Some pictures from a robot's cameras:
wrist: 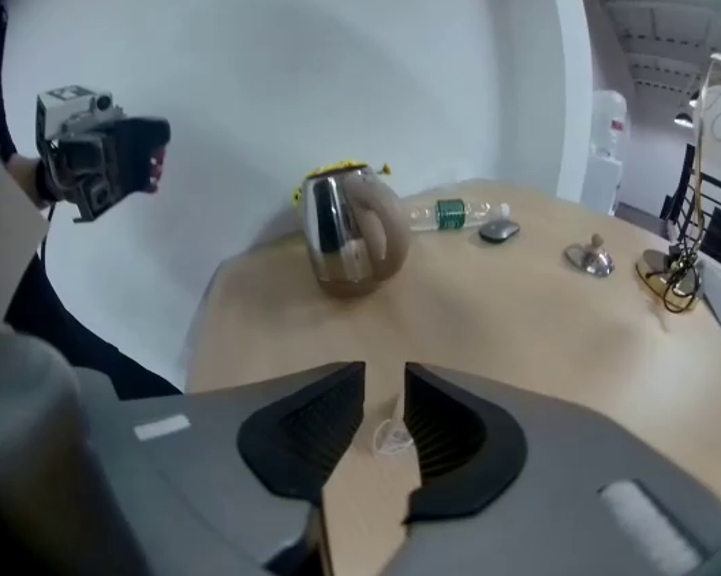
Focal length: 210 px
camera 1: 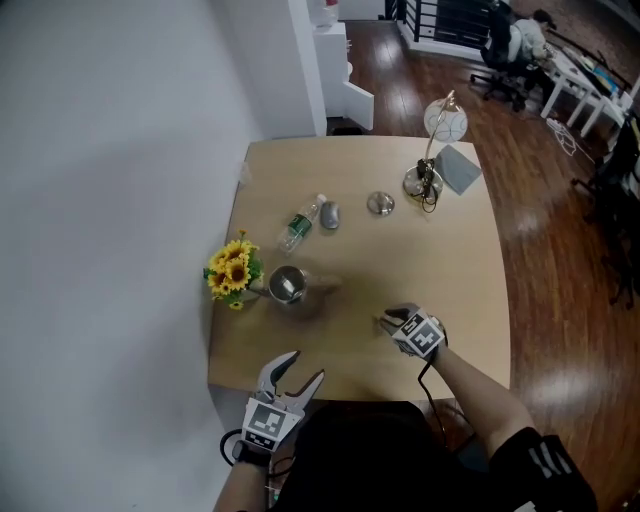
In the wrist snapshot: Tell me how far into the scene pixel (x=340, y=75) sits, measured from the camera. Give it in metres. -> 0.383 m
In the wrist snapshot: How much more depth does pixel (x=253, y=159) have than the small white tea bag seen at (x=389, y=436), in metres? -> 0.276 m
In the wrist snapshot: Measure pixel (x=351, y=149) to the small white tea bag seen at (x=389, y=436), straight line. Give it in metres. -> 0.629 m
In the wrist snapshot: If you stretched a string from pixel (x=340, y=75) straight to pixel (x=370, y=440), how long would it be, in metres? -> 0.724 m
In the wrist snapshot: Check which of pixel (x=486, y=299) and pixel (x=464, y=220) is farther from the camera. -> Pixel (x=464, y=220)
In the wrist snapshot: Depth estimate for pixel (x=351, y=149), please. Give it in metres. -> 0.510 m
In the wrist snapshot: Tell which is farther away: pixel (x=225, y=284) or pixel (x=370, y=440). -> Pixel (x=225, y=284)
